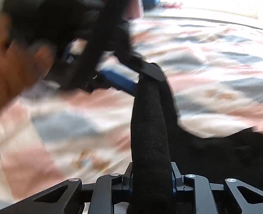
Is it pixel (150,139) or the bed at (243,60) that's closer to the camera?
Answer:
Going with pixel (150,139).
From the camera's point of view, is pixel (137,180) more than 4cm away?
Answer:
Yep
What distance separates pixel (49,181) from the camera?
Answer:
Approximately 27.0cm.
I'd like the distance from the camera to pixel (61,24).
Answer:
Maybe 15.4cm.
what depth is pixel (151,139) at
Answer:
Pixel (151,139) sits about 10.4cm away.
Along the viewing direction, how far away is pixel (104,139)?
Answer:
That's 33.7cm.
